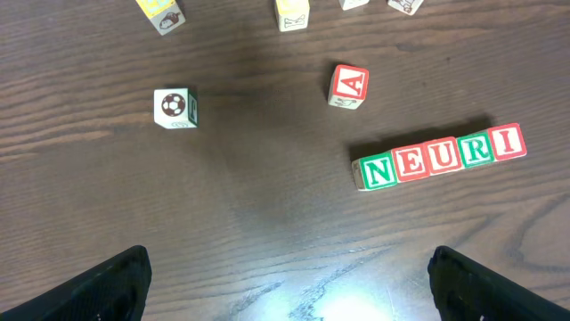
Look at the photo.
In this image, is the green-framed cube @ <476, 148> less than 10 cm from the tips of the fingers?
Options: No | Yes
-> No
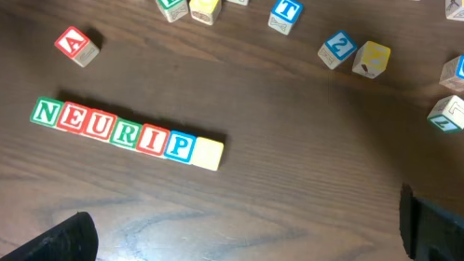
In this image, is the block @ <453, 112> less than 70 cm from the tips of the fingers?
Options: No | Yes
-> Yes
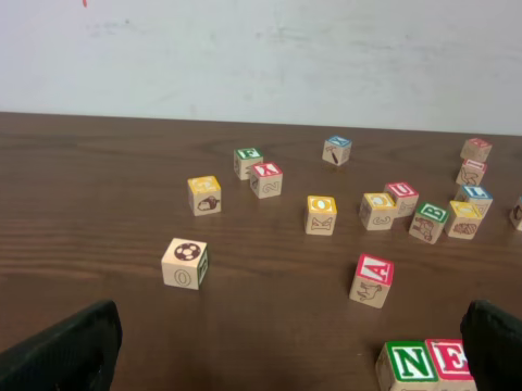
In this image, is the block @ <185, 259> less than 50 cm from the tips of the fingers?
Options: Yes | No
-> Yes
